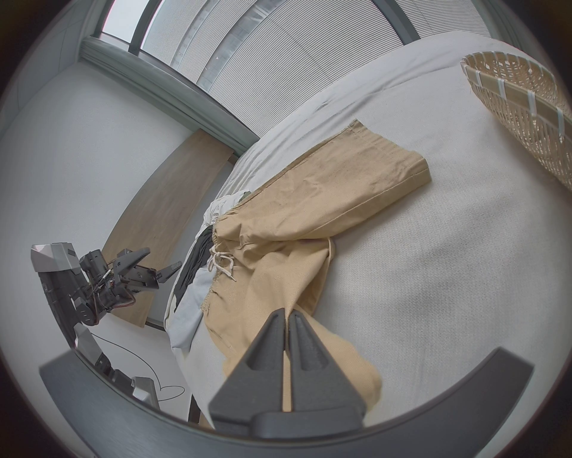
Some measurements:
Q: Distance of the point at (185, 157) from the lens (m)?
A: 0.981m
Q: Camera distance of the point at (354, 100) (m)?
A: 0.334m
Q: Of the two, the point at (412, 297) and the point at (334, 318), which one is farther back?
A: the point at (334, 318)
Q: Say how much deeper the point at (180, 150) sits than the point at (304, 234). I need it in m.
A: 0.789m
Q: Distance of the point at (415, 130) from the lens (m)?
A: 0.158m
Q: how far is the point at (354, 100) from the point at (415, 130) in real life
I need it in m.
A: 0.282m
